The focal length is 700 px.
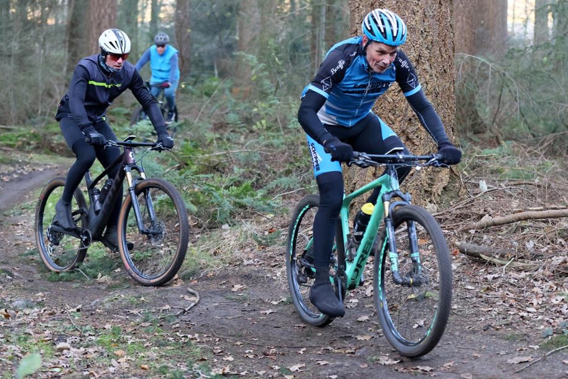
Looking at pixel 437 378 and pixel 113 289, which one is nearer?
pixel 437 378

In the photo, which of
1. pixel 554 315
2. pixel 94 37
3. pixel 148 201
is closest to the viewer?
pixel 554 315

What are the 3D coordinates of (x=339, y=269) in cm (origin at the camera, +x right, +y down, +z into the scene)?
(42, 61, 529)

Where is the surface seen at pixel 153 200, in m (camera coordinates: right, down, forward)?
(-1.29, 0.11, 6.95)

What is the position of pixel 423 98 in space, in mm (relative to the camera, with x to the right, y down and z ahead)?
(1012, -664, 5060)

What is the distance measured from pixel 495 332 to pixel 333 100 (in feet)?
6.84

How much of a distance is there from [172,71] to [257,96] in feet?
6.22

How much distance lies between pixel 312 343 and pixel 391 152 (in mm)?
1532

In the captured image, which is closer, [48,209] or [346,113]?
[346,113]

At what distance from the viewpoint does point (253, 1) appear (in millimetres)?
19195

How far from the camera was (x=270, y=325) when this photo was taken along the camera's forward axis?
225 inches

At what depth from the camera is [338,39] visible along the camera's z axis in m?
14.6

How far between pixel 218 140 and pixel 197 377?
8.13m

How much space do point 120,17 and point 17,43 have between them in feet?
33.2

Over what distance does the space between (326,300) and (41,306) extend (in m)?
2.67

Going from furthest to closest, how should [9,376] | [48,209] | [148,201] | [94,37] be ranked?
[94,37] > [48,209] > [148,201] > [9,376]

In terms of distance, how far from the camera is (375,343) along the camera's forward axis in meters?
5.10

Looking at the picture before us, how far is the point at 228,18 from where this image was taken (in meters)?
30.4

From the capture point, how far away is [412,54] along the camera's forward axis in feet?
23.4

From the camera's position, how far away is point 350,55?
4.90m

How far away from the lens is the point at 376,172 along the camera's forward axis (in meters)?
7.18

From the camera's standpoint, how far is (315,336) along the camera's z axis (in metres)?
5.38

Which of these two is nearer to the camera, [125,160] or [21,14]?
[125,160]
